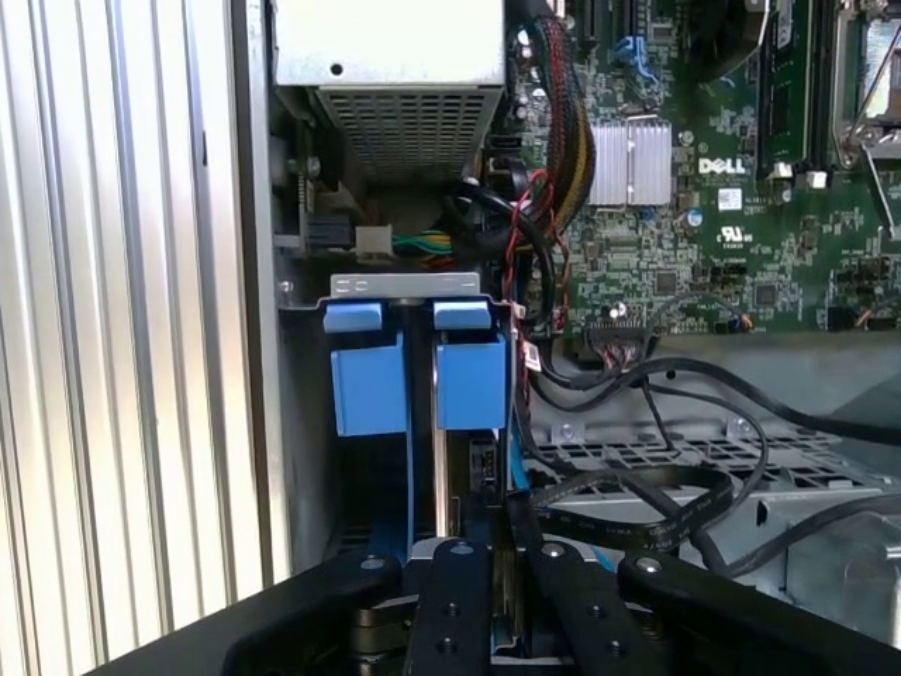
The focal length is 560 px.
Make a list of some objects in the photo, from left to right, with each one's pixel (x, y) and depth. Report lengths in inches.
corrugated metal panel: [128, 513], 12.6 in
silver heat sink: [414, 88], 6.0 in
multicolored wire bundle: [437, 242], 9.4 in
multicolored wire bundle: [570, 145], 9.2 in
black cable: [584, 380], 12.1 in
silver heat sink: [634, 166], 11.7 in
black cable: [655, 321], 12.2 in
black cooling fan: [724, 34], 9.7 in
black cable: [753, 480], 9.4 in
black cable: [755, 559], 9.1 in
green motherboard: [794, 254], 12.3 in

